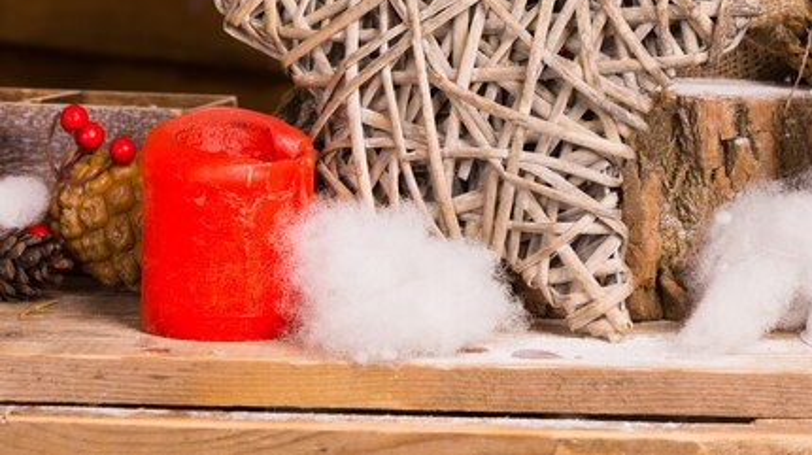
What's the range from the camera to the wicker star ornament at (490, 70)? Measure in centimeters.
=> 90.5
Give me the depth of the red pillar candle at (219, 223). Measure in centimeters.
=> 89.4
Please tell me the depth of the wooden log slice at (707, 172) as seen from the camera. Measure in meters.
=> 0.939
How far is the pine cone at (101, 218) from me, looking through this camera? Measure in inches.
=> 38.0
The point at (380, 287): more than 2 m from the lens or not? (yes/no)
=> no
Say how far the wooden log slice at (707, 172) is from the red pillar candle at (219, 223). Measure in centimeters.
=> 19.7
